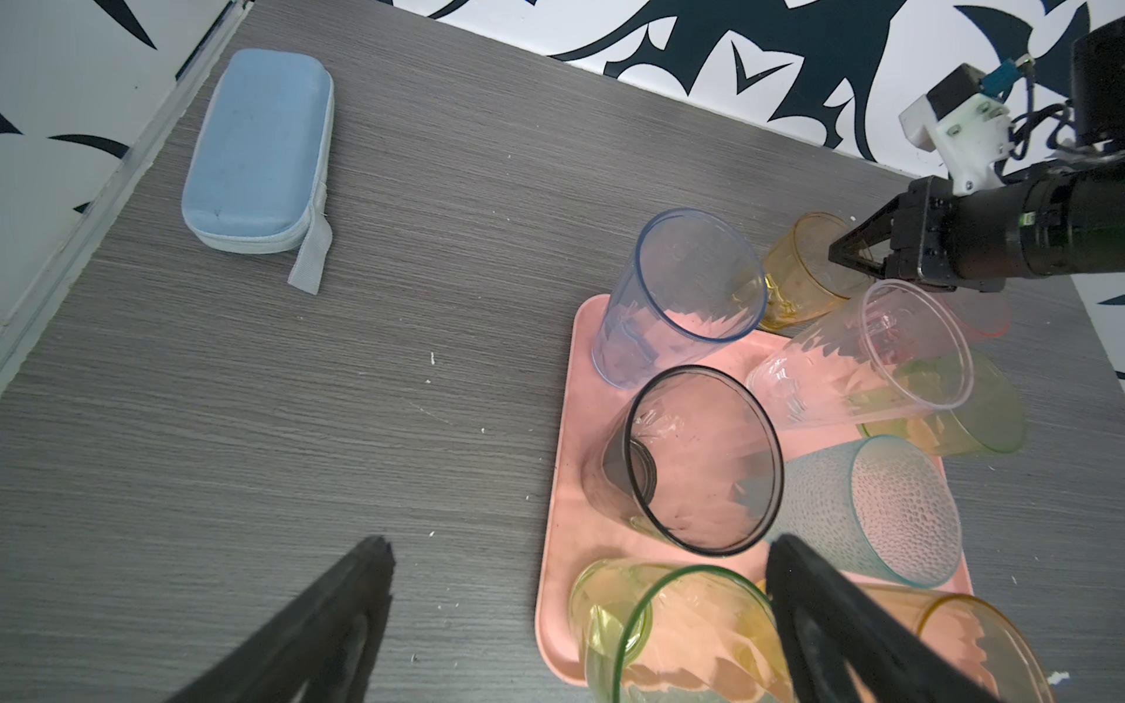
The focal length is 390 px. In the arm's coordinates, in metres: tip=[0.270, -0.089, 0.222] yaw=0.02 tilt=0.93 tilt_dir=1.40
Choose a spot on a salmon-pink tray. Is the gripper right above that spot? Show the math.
Salmon-pink tray: pixel (557, 584)
Where the gripper would land: (502, 543)
Offset right in the image ≈ 0.041 m
Offset up in the image ≈ -0.025 m
Image right, in the arm's axes = (cos(yaw), sin(yaw)) = (cos(0.02), sin(0.02)) = (1.000, 0.020)
Image up, in the arm's axes = (-sin(yaw), cos(yaw)) = (-0.020, 1.000)
Move = offset right × image right + offset up × image up = 0.041 × (1.000, 0.020) + (-0.025) × (-0.020, 1.000) = (0.042, -0.024) m
New position = tip + move = (0.270, -0.089) + (0.042, -0.024) = (0.312, -0.113) m
Distance to move = √(0.042² + (-0.024)²) = 0.048 m
Lined up (within 0.02 m)? 0.048 ≥ 0.02, so no
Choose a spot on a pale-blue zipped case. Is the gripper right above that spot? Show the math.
Pale-blue zipped case: pixel (261, 153)
Where the gripper would land: (502, 543)
Offset right in the image ≈ -0.202 m
Offset up in the image ≈ 0.252 m
Image right, in the arm's axes = (cos(yaw), sin(yaw)) = (cos(0.02), sin(0.02)) = (1.000, 0.020)
Image up, in the arm's axes = (-sin(yaw), cos(yaw)) = (-0.020, 1.000)
Move = offset right × image right + offset up × image up = -0.202 × (1.000, 0.020) + 0.252 × (-0.020, 1.000) = (-0.207, 0.248) m
New position = tip + move = (0.270, -0.089) + (-0.207, 0.248) = (0.063, 0.159) m
Distance to move = √((-0.207)² + 0.248²) = 0.323 m
Lined up (within 0.02 m)? 0.323 ≥ 0.02, so no
